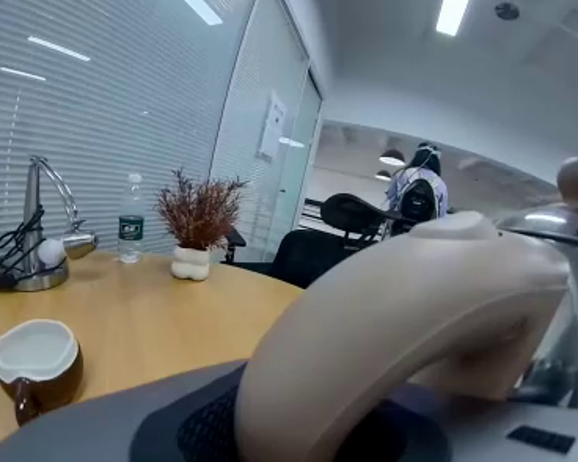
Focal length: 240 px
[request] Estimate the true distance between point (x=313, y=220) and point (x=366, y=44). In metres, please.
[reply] 2.693m.
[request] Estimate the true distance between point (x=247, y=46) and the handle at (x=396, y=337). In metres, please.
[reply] 1.589m.
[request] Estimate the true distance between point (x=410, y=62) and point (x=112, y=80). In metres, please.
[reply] 3.425m.
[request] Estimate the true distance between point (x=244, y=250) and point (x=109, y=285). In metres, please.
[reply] 1.446m.
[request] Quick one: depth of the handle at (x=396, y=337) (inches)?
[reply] 2.1in.
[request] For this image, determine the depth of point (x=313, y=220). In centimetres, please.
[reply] 379.1cm.
